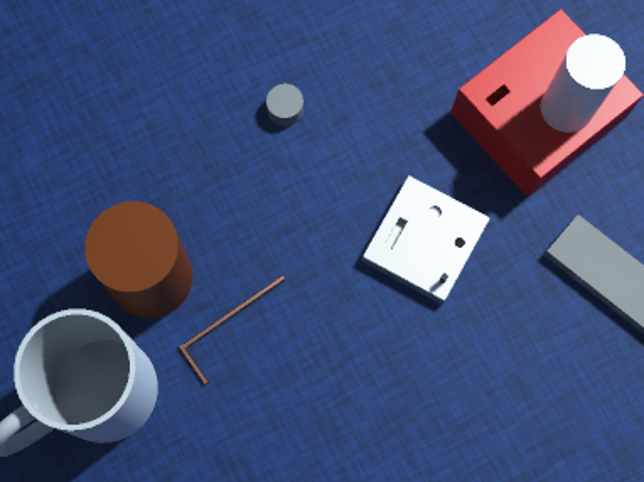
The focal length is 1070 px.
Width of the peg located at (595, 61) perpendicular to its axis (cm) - 3 cm
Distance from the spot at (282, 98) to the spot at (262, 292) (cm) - 13 cm
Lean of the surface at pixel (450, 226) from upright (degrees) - 90°
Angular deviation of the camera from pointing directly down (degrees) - 15°
